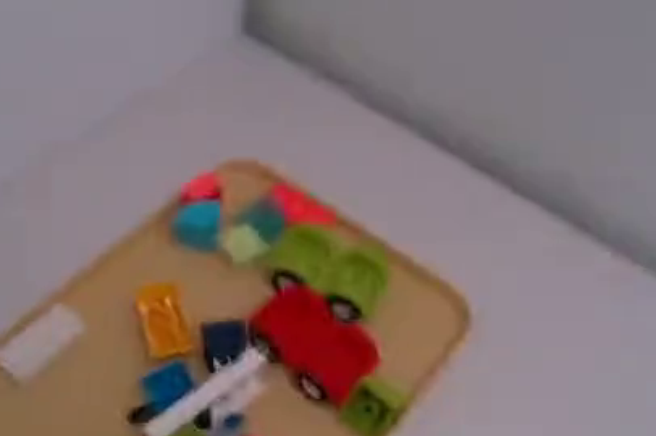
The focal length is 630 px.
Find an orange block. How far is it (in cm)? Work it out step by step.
Location: (162, 322)
Edges: (141, 327), (185, 315)
Apparent span = √((185 - 141)² + (327 - 315)²) = 46 px
Physical span ≈ 3.4 cm
Distance from the camera = focal length × physical span / apparent span = 630 × 3.4 / 46 = 46.6 cm
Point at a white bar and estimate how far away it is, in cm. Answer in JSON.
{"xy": [206, 398], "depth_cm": 42.2}
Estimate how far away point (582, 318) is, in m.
0.532
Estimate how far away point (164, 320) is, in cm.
47.6
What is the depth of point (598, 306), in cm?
54.1
